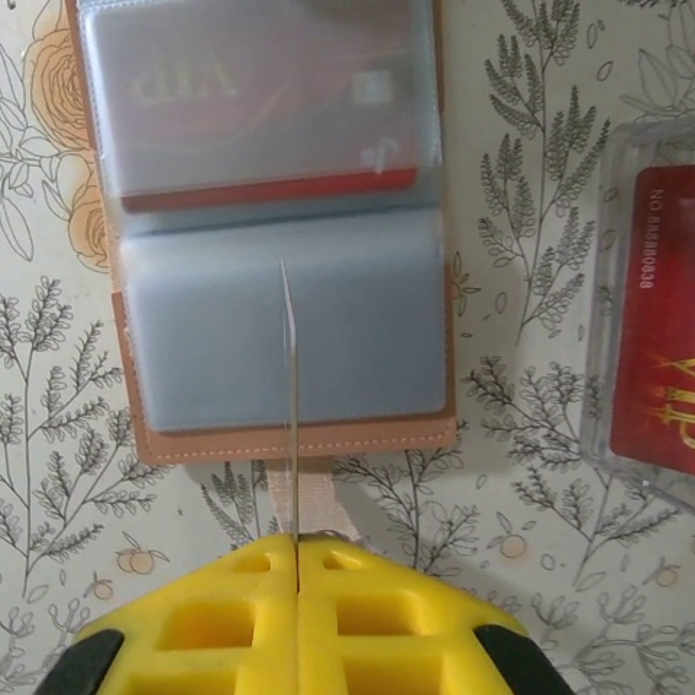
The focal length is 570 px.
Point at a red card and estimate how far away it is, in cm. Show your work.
Location: (682, 333)
Edge pixels: (673, 467), (685, 167)
Apparent size = sqrt((685 - 673)**2 + (467 - 167)**2) = 300 px
Real size ~ 8.5 cm
Depth = focal length * real size / apparent size = 570 * 8.5 / 300 = 16.1 cm
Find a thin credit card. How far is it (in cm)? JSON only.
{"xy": [294, 414], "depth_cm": 17.6}
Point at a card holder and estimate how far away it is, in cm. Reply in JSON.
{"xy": [200, 333], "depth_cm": 17.3}
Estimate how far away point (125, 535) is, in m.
0.205
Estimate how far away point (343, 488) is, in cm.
19.5
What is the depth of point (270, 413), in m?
0.179
